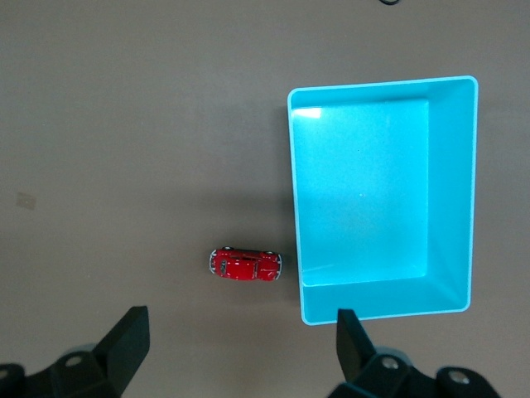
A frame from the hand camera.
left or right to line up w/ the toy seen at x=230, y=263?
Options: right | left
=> left
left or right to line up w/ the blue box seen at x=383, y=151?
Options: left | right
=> right
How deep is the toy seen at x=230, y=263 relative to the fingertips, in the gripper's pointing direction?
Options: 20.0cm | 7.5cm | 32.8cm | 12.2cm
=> 32.8cm
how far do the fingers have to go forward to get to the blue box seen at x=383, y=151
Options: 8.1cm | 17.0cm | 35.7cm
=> 35.7cm
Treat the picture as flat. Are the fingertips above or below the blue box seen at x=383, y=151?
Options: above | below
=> below
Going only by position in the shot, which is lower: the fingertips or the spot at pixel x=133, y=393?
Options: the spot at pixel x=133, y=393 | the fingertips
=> the spot at pixel x=133, y=393
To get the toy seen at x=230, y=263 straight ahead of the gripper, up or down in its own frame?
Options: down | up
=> down
